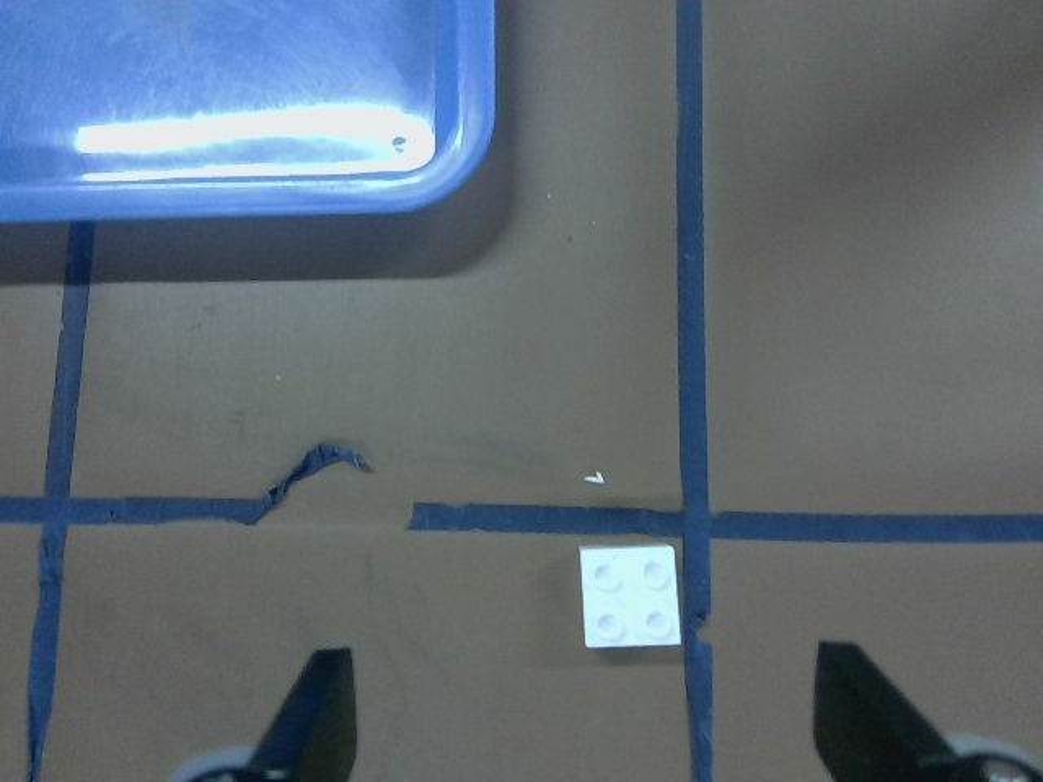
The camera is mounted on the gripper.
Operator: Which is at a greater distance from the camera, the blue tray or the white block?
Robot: The blue tray.
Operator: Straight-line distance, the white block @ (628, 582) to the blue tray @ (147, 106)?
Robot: 10.3 in.
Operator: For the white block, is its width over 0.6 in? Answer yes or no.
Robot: Yes.
